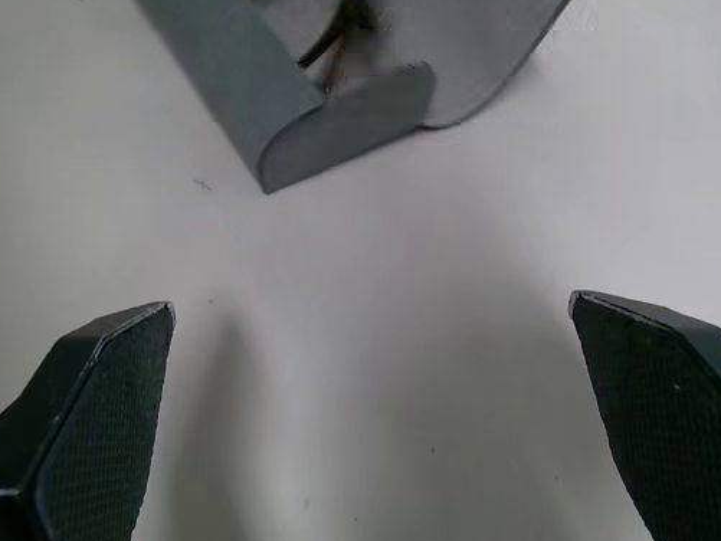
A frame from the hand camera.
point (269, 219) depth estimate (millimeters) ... 150
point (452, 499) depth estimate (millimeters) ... 124
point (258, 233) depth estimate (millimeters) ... 147
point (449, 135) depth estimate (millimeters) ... 180
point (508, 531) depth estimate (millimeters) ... 121
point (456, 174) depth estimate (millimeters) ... 173
